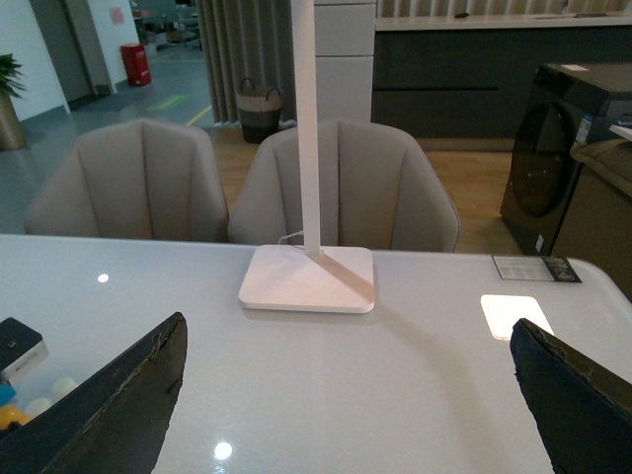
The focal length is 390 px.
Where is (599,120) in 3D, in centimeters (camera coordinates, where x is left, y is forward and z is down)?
(-107.8, 148.0, -46.0)

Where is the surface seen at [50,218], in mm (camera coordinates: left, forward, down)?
(625, 918, -54)

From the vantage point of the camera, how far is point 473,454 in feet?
1.448

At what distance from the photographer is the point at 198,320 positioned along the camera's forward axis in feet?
2.076

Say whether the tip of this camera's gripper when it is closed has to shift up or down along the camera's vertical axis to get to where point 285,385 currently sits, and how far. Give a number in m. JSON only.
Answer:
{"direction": "down", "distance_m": 0.170}

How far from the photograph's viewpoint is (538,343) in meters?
0.088

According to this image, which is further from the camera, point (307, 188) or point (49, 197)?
point (49, 197)

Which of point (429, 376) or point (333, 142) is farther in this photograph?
point (333, 142)

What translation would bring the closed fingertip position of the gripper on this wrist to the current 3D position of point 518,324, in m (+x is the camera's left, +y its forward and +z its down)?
(-0.042, -0.003, -0.002)

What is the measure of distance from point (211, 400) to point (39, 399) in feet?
0.686

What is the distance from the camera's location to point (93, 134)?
0.970 m

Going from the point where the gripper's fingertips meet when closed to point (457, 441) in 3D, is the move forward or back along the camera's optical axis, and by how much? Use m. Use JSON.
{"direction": "forward", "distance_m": 0.354}

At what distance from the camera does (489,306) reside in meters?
0.644

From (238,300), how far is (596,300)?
0.603m

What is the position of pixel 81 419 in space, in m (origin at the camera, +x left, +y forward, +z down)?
(0.039, 0.064, 0.029)

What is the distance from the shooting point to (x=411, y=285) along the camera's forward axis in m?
0.695

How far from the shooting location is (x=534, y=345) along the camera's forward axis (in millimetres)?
89

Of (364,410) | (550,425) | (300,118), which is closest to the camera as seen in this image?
(550,425)

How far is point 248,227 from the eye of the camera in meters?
0.870

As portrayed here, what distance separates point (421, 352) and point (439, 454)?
0.490ft

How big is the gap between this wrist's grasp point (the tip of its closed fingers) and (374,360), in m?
0.486

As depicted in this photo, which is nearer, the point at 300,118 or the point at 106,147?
the point at 300,118

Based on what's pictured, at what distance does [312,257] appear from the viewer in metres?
0.735

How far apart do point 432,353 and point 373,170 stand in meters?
0.476

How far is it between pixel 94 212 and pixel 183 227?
0.229 meters

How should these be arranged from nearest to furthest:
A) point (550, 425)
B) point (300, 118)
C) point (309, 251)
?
point (550, 425)
point (300, 118)
point (309, 251)

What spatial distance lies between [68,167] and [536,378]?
1098mm
